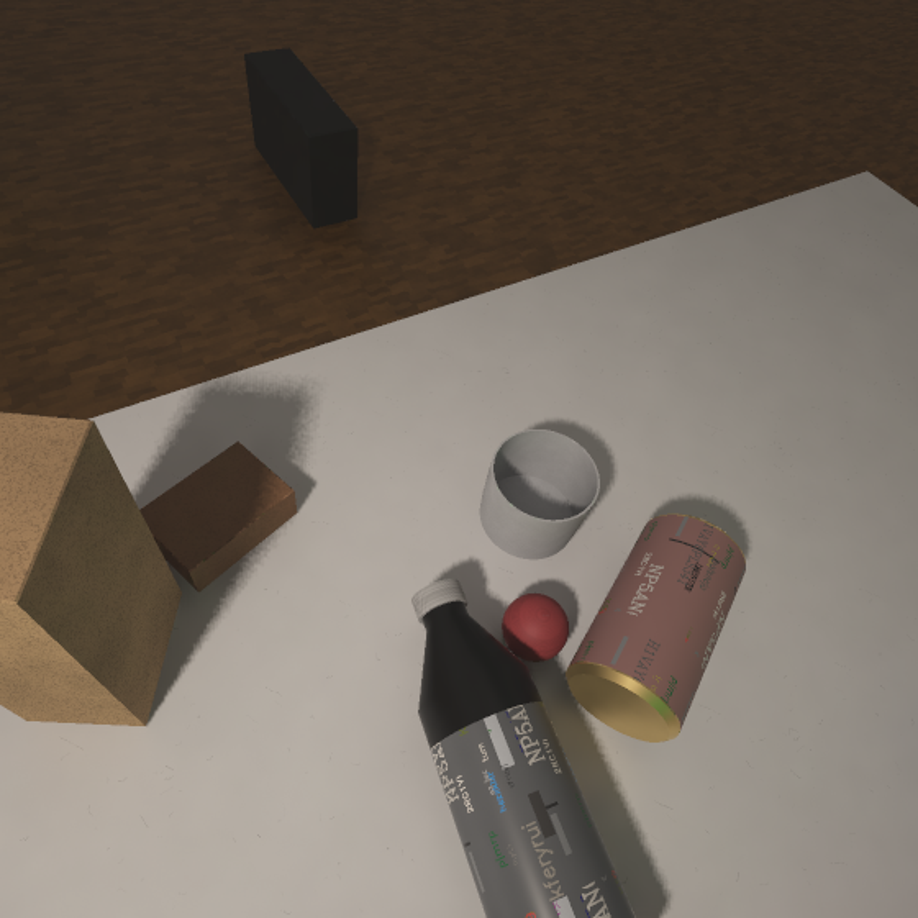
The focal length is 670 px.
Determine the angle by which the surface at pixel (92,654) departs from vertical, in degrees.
0
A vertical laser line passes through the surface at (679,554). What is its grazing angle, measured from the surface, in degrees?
70
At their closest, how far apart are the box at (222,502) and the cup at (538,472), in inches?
5
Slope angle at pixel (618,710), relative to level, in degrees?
90
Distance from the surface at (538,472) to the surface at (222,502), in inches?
8
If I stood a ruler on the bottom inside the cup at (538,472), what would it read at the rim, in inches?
2
